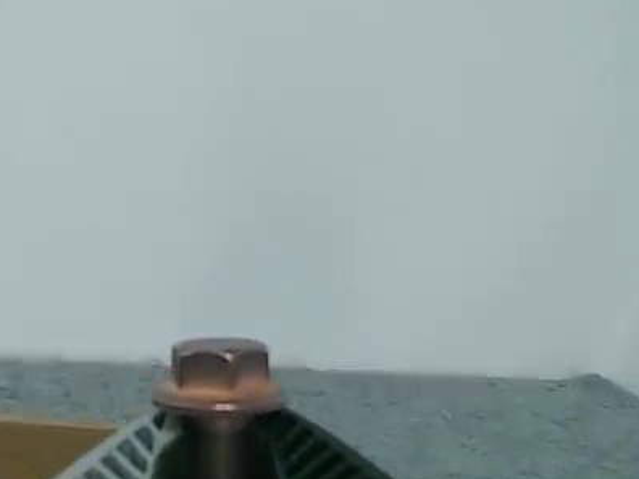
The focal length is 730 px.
> Where along the depth axis is the spot at (383, 184), counting from the camera?
68 cm
> What's the distance between the spot at (79, 189) and the spot at (572, 268)?
51 cm
> What's the range from the camera to the spot at (110, 266)?
62 cm
> What's the distance to the spot at (291, 191) from the camera position?
65 cm
> Depth reading at the spot at (589, 41)?
69 cm
> Range to the spot at (572, 268)?
79 cm
